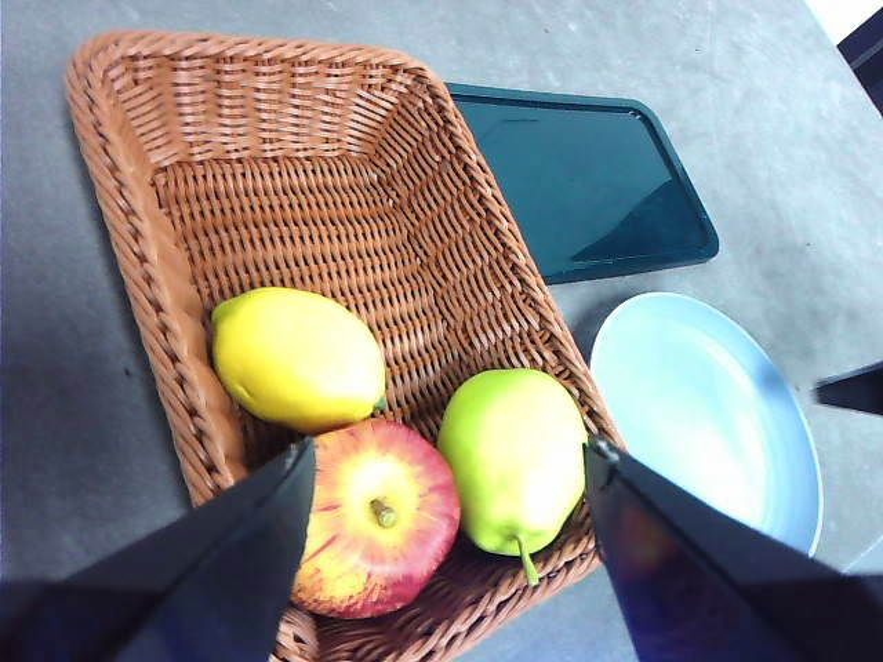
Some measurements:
- If the photo were cut vertically halfway between the lemon and the pear, would the lemon be on the left or right piece?
- Left.
- On the horizontal interval spanning the centers of the lemon and the pear, which end, right or left, is the lemon at?
- Left.
